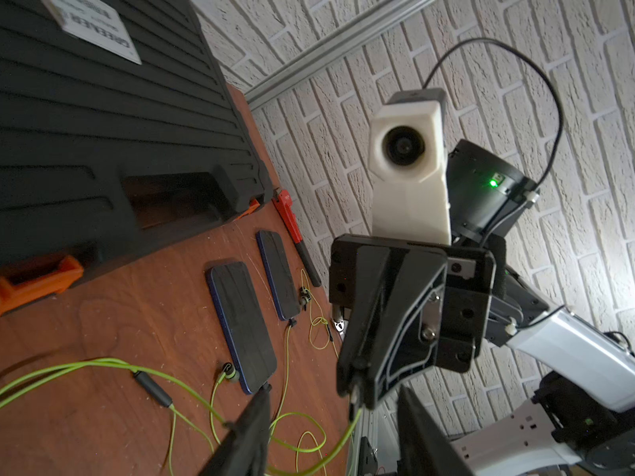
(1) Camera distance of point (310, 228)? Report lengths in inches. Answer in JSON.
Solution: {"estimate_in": 28}
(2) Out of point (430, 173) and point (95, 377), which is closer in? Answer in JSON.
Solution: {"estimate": "point (430, 173)"}
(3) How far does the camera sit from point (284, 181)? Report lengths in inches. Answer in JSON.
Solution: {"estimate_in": 28}
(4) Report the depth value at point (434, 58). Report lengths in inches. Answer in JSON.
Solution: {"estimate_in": 23}
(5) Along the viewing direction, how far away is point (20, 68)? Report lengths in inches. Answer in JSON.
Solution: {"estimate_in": 6}
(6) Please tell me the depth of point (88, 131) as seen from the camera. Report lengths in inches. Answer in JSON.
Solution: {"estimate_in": 7}
